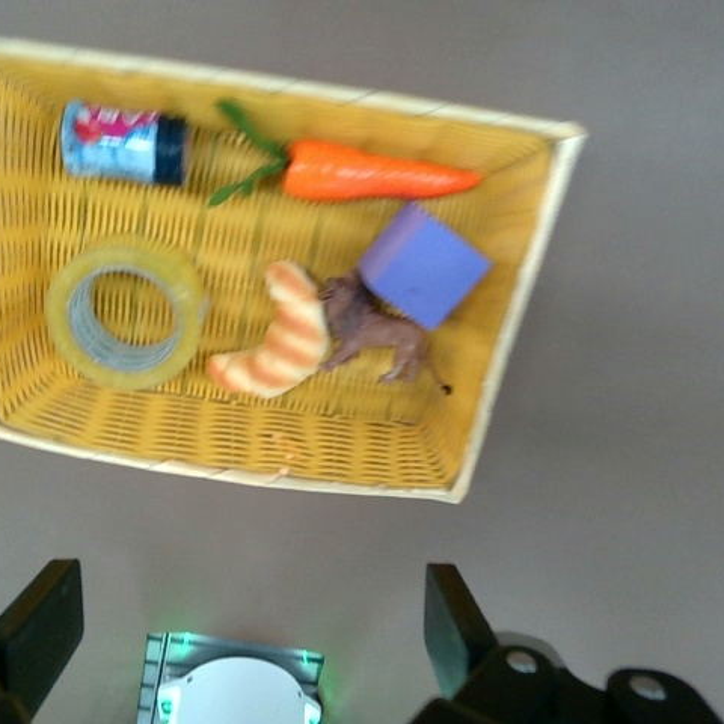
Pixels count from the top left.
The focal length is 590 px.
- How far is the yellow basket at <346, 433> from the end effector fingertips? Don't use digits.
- Thirty-four centimetres.
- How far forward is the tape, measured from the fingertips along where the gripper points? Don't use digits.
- Twenty-nine centimetres.
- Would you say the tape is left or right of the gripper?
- Left.
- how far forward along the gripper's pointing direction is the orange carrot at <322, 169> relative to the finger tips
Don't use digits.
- Twenty-five centimetres.
